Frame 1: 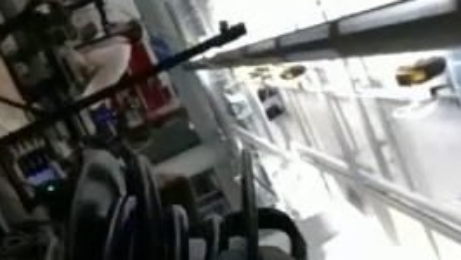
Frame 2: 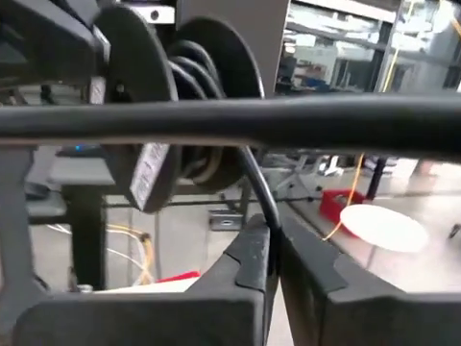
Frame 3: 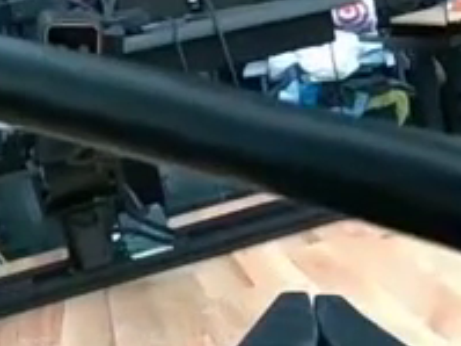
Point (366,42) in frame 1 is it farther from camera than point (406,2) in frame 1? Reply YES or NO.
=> YES
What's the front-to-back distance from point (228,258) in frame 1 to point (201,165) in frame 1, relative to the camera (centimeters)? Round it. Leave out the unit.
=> 531
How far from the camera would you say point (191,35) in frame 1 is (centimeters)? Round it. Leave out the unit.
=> 528
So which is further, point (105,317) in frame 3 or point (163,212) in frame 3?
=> point (163,212) in frame 3
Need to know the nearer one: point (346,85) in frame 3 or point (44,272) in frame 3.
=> point (44,272) in frame 3
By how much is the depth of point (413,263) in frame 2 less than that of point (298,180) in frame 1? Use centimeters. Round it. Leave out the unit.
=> 302
